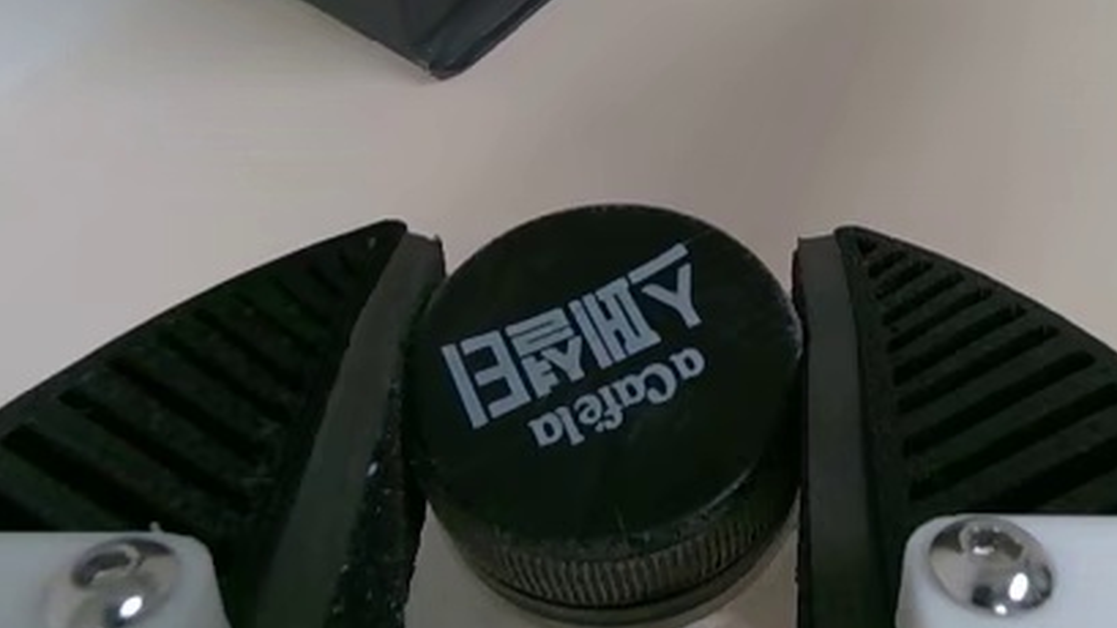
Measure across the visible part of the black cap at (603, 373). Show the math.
Physical size ≈ 4.1 cm
Opposite edges: (603, 208), (603, 621)
Size in the image = 621 - 208 = 413 px
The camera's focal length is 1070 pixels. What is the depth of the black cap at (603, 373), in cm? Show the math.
Distance from the camera = focal length · physical size / size in the image = 1070 · 4.1 / 413 = 10.6 cm
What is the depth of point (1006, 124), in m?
0.358
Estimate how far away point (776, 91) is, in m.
0.374
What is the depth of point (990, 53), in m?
0.378
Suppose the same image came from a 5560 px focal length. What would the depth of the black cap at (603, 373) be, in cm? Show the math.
Distance from the camera = focal length · physical size / size in the image = 5560 · 4.1 / 413 = 55.2 cm
